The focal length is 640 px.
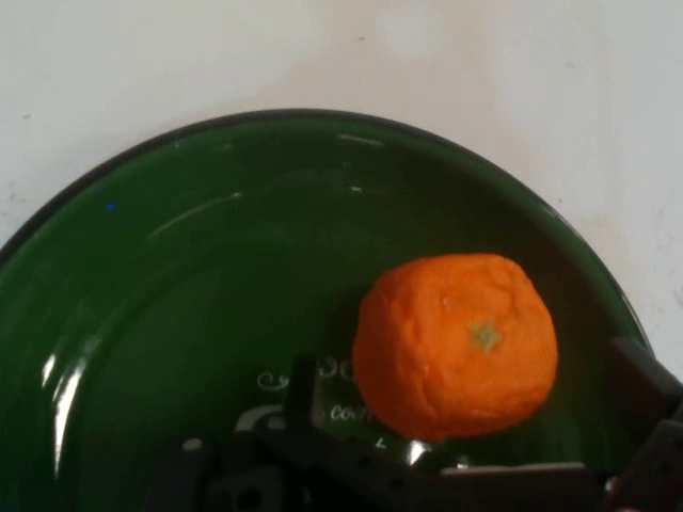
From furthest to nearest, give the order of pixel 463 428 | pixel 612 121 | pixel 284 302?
1. pixel 612 121
2. pixel 284 302
3. pixel 463 428

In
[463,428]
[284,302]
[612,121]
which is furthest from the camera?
[612,121]

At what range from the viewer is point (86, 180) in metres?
0.192

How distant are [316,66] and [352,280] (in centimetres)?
8.8

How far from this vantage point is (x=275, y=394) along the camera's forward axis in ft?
0.707

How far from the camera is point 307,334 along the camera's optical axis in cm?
22.4

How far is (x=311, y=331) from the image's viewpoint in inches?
8.83

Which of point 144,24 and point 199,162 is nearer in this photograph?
point 199,162

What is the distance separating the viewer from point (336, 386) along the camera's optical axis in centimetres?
22.1

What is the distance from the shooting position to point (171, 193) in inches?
8.23

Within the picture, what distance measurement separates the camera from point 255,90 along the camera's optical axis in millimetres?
249

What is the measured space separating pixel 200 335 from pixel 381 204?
7.9 centimetres

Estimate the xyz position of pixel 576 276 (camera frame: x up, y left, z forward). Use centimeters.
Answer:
(-0.7, -8.1, 22.5)

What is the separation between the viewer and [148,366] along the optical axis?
0.211m

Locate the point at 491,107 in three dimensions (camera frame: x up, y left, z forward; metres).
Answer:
(0.060, -0.061, 0.264)

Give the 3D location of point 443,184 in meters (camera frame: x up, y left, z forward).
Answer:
(0.026, -0.036, 0.231)

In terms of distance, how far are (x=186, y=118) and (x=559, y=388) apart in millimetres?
167

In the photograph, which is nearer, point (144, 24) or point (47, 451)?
point (47, 451)

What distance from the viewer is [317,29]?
0.261 metres

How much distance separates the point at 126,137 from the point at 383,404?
132 mm

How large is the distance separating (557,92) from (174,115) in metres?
0.155

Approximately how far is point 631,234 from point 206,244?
16.5 cm

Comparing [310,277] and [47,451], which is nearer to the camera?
[47,451]
